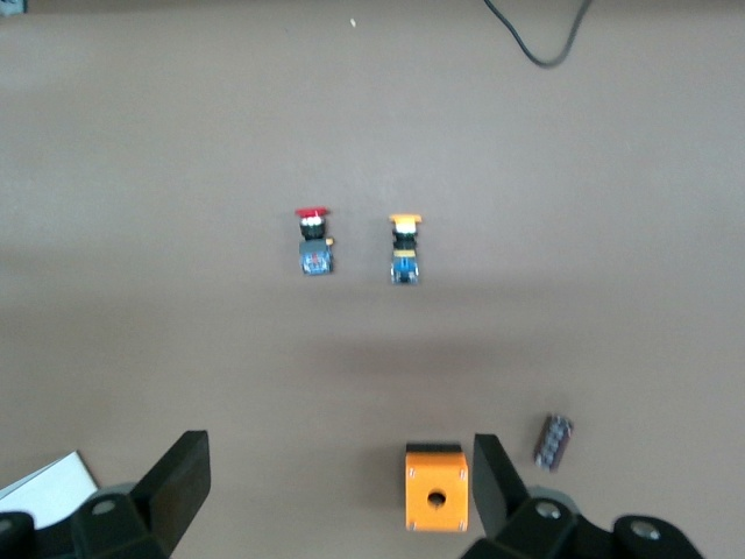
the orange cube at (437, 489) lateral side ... Right.
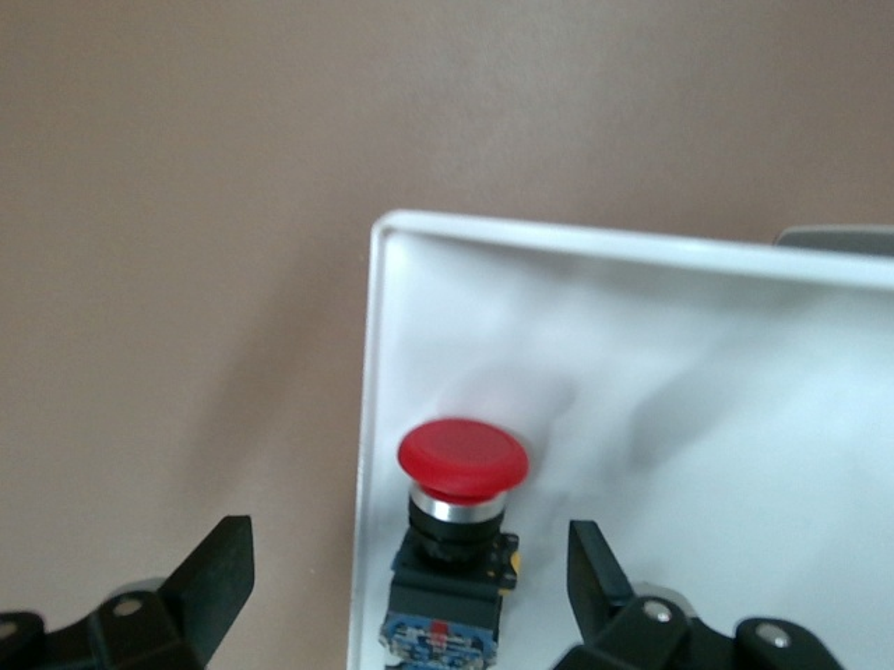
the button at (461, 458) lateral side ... Right.
